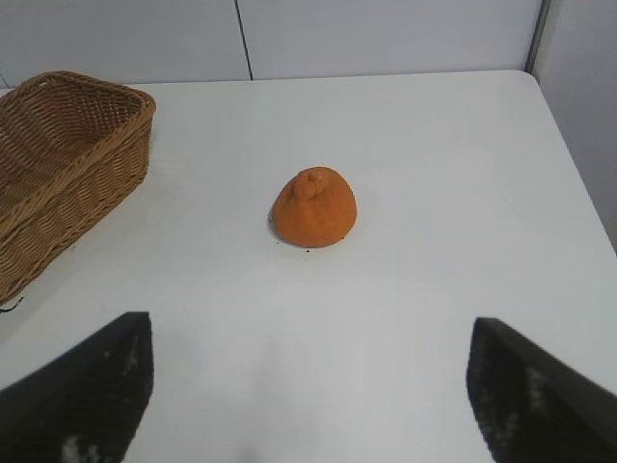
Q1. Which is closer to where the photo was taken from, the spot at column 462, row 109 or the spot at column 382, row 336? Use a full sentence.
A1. The spot at column 462, row 109 and the spot at column 382, row 336 differ in depth, and the closer of them is the spot at column 382, row 336.

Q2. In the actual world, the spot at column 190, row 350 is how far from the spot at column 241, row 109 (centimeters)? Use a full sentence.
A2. Going straight from the spot at column 190, row 350 to the spot at column 241, row 109 covers 35.7 centimeters.

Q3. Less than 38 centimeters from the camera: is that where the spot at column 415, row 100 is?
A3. No

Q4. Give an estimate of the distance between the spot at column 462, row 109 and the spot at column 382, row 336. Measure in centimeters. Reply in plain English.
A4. Straight-line distance, the spot at column 462, row 109 to the spot at column 382, row 336: 34.9 centimeters.

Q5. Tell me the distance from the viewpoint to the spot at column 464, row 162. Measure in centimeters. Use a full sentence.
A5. Along the camera's viewing axis, the spot at column 464, row 162 is 55.5 centimeters out.

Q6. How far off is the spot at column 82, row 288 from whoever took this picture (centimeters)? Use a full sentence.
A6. The spot at column 82, row 288 sits 46.0 centimeters from the camera.

